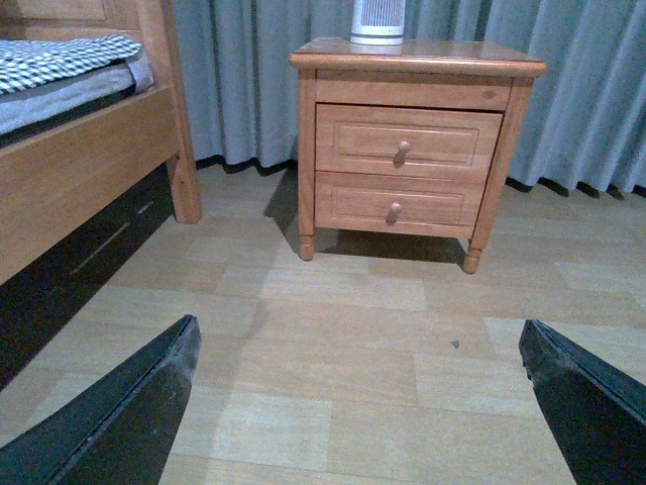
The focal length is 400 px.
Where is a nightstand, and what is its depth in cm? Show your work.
Position in the image: (409, 126)
Endpoints: (299, 143), (509, 160)
Apparent size = √((509 − 299)² + (160 − 143)²) = 211 px
Real size ≈ 43.0 cm
Depth = focal length × real size ÷ apparent size = 400 × 43.0 ÷ 211 = 81.5 cm
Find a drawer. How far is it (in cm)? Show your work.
Position in the image: (380, 140)
Endpoints: (316, 137), (494, 148)
Apparent size = √((494 − 316)² + (148 − 137)²) = 178 px
Real size ≈ 35.9 cm
Depth = focal length × real size ÷ apparent size = 400 × 35.9 ÷ 178 = 80.7 cm
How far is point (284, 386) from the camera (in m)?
0.694
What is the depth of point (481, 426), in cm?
63.0
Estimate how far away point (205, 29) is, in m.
1.178
